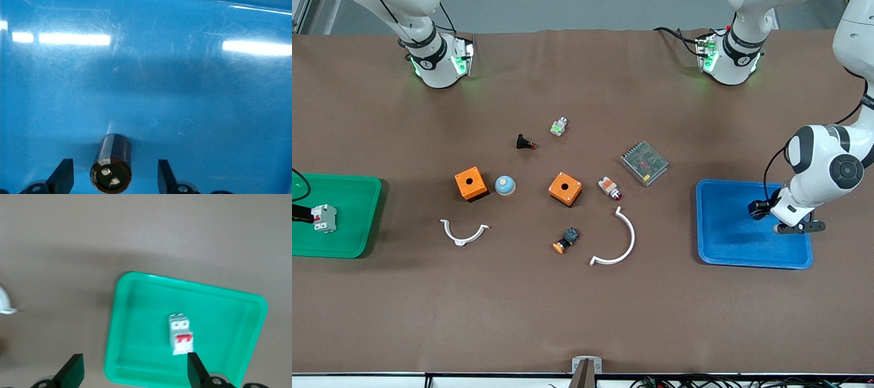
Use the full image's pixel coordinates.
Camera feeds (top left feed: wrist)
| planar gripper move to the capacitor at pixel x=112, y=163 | Left by 0.000 m, up by 0.020 m. |
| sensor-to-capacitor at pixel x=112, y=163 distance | 0.139 m. |
